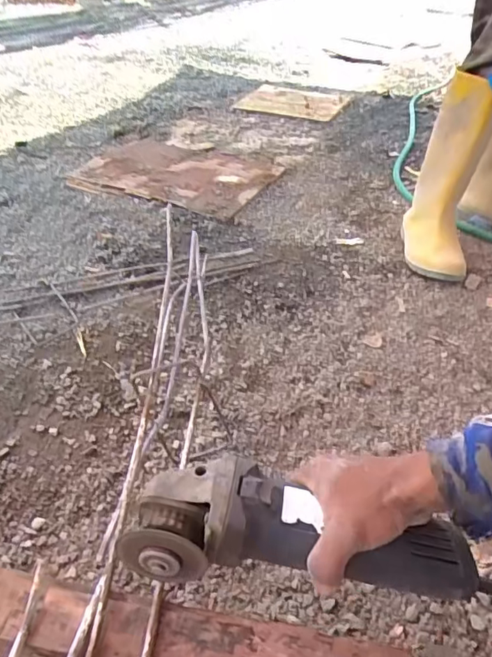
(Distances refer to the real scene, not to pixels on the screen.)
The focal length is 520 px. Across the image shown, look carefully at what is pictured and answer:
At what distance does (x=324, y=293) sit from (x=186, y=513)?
64.2 centimetres

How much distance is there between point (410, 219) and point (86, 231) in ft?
2.211

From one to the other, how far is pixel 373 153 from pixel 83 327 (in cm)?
119.2

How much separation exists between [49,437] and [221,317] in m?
0.341

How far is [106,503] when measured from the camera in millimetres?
577

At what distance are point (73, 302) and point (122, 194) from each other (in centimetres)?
41.4

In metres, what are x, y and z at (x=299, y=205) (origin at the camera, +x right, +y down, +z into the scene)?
(0.129, -0.297, 1.248)

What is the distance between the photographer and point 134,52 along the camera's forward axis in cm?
221.2

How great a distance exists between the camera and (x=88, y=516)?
1.839 ft

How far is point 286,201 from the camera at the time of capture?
4.138 feet

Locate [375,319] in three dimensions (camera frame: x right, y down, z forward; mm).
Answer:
(228, -15, 913)

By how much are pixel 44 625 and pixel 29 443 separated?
0.289m

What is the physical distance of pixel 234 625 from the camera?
389 millimetres

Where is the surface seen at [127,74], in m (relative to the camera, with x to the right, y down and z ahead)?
(-0.447, -0.962, 1.957)

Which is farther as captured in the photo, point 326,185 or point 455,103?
point 326,185

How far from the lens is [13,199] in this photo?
1139mm

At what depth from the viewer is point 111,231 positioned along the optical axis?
105.4 centimetres

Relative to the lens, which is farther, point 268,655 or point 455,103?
point 455,103

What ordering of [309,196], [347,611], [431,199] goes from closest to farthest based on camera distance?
[347,611], [431,199], [309,196]

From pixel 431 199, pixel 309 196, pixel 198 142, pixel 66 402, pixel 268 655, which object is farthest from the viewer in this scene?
pixel 198 142

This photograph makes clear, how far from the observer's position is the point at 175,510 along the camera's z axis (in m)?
0.387

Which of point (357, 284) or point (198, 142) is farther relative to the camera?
point (198, 142)

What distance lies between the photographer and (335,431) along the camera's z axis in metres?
0.690
